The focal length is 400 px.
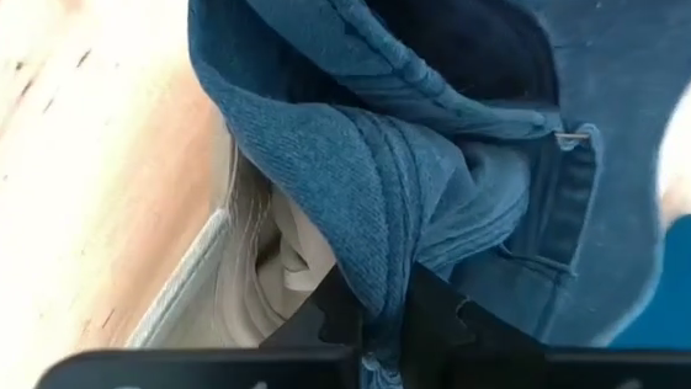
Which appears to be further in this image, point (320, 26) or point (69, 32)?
point (69, 32)

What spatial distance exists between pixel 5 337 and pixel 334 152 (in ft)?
0.511

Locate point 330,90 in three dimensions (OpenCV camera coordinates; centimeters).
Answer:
(-0.4, -2.8, 10.8)

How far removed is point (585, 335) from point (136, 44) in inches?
8.62

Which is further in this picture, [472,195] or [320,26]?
[472,195]

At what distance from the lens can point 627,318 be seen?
0.599 ft

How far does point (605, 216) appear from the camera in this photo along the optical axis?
0.182m

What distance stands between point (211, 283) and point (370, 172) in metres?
0.076

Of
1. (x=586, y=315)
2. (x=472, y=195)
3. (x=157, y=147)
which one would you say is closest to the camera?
(x=472, y=195)

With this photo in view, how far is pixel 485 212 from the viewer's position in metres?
0.117

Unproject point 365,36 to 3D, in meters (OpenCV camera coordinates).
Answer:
(0.004, -0.034, 0.086)

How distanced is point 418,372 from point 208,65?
0.077 metres

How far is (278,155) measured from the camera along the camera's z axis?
81 mm

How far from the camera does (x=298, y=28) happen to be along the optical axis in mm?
90

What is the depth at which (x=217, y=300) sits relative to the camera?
0.138 metres

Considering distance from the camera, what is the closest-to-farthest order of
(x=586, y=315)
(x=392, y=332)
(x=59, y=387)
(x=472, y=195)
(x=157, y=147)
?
(x=59, y=387) < (x=392, y=332) < (x=472, y=195) < (x=157, y=147) < (x=586, y=315)

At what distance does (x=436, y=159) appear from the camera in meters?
0.091

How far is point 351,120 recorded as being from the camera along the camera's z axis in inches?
3.37

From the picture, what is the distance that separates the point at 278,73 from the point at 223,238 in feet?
0.181

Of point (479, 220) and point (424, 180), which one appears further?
point (479, 220)

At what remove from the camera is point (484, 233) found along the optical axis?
0.397 feet

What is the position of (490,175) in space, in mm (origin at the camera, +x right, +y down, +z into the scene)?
(42, -5, 115)

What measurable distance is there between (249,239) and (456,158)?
0.082 m
